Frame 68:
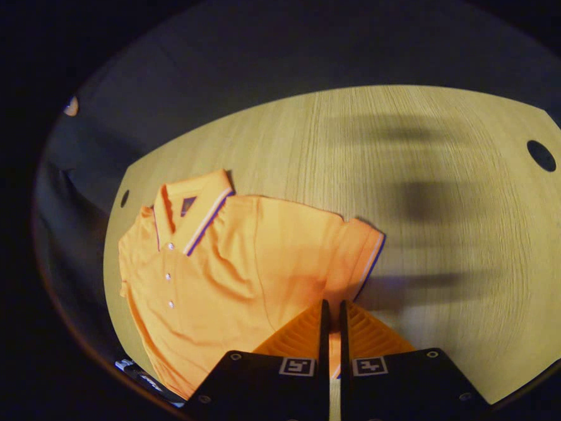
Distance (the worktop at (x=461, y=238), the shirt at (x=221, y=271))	0.23 m
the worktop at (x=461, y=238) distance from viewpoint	0.11 m
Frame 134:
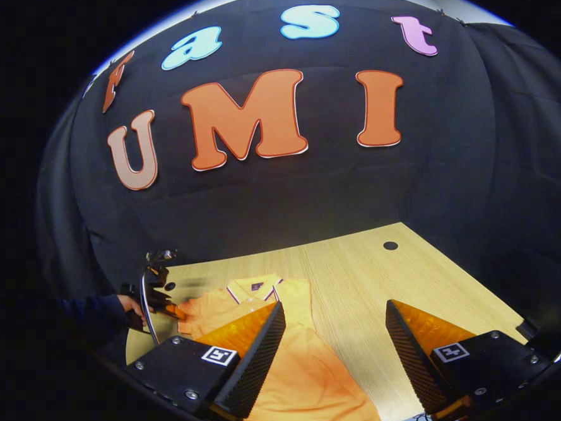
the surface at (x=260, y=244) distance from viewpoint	0.76 m
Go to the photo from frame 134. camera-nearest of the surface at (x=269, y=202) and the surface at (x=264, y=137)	the surface at (x=264, y=137)
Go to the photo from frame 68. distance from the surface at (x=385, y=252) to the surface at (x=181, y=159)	0.37 m
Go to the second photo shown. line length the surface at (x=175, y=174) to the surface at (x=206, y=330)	0.54 m
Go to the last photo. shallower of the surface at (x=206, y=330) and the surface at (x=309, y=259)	the surface at (x=206, y=330)
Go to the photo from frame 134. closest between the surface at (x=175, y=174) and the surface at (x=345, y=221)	the surface at (x=175, y=174)
